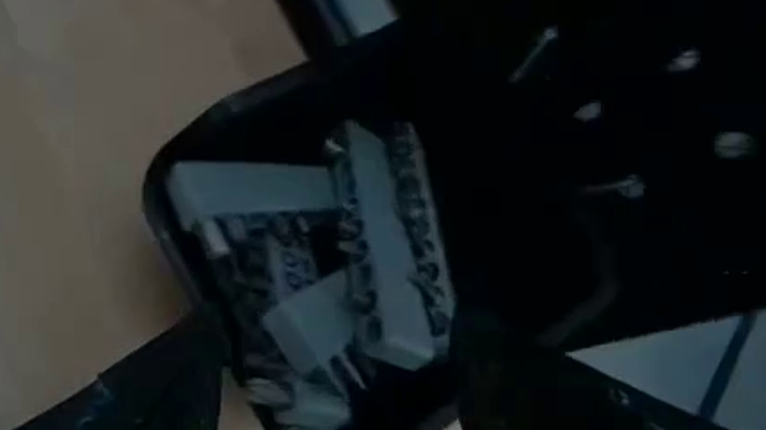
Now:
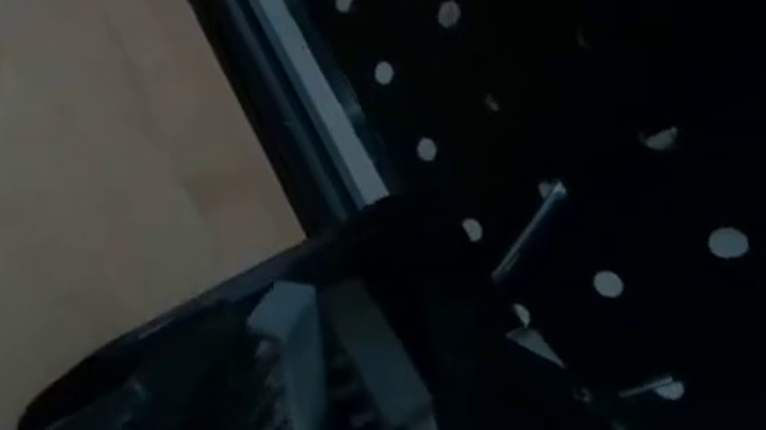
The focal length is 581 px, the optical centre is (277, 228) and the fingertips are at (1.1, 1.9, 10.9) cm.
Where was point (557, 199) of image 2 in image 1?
[549, 42]
